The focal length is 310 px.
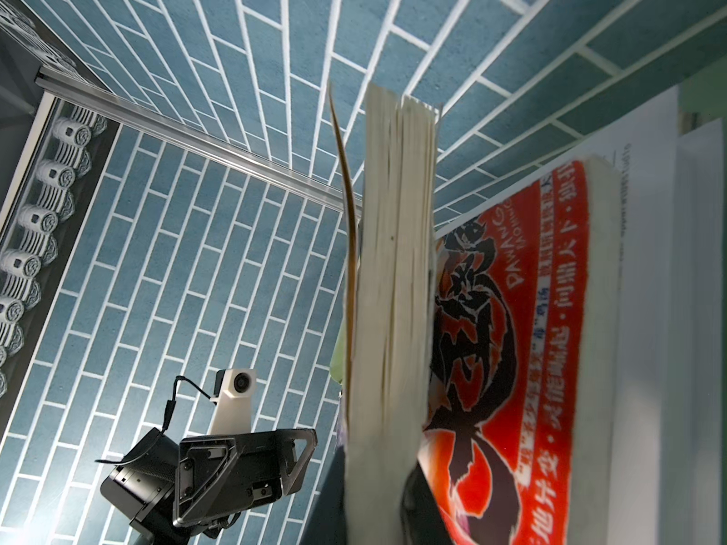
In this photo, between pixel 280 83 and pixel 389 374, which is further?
pixel 280 83

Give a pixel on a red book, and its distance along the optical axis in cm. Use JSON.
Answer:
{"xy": [517, 329], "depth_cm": 12.4}

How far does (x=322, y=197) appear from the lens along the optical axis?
0.675 meters

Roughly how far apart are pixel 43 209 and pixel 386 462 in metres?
0.793

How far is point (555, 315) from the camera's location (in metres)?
0.109

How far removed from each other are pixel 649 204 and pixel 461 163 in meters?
0.325

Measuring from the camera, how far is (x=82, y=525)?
0.573m

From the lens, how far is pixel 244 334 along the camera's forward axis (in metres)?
0.647

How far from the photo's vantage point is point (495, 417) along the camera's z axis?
0.400 ft

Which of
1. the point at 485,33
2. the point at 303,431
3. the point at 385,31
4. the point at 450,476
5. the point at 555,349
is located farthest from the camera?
the point at 303,431

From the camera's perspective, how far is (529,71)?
246 mm

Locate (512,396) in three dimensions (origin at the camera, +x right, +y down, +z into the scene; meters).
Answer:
(0.059, 0.045, 0.117)

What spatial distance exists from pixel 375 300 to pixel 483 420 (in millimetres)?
84

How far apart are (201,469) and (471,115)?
407 mm

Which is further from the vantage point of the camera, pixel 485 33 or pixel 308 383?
pixel 308 383

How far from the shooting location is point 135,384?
1.971 ft

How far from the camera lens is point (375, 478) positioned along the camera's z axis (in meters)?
0.074

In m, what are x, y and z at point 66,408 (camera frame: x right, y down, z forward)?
(-0.552, 0.238, 0.575)
